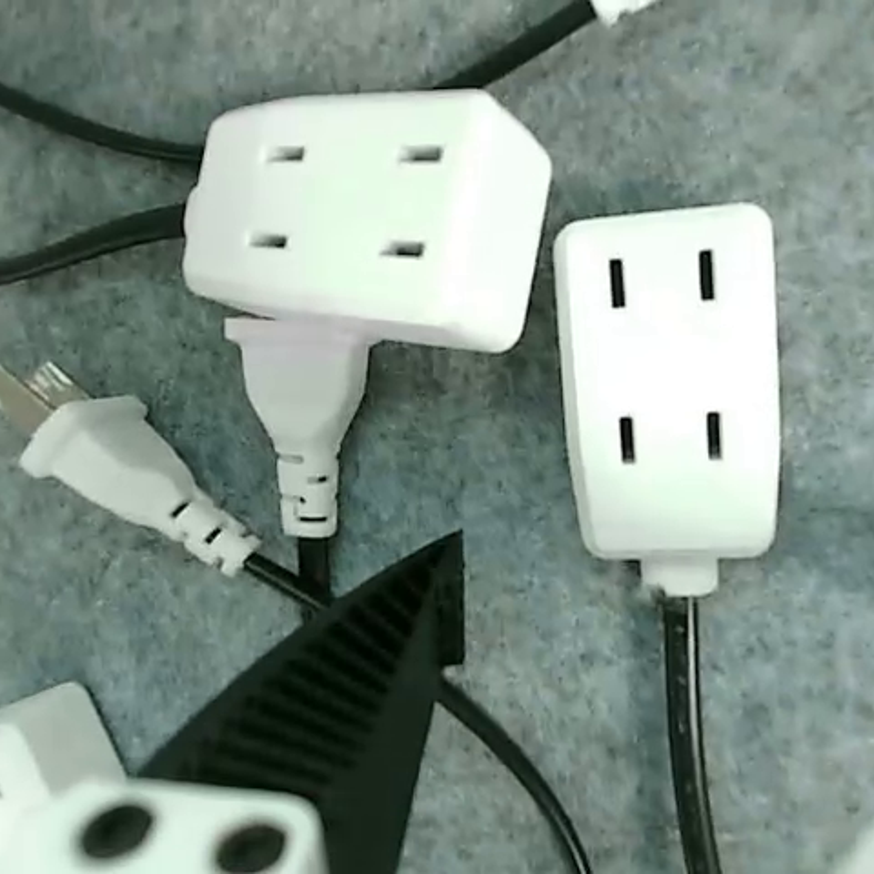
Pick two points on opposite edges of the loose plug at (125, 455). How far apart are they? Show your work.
Physical size ≈ 1.8 cm
Endpoints: (100, 506), (147, 414)
Size in pixels = √((147 - 100)² + (506 - 414)²) = 103 px
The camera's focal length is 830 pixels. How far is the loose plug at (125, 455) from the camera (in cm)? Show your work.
Distance from the camera = focal length × physical size / size in pixels = 830 × 1.8 / 103 = 14.5 cm
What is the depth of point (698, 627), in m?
0.128
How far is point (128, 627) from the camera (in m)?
0.155
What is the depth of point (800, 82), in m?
0.119
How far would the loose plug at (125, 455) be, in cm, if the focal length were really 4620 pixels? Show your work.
Distance from the camera = focal length × physical size / size in pixels = 4620 × 1.8 / 103 = 80.7 cm
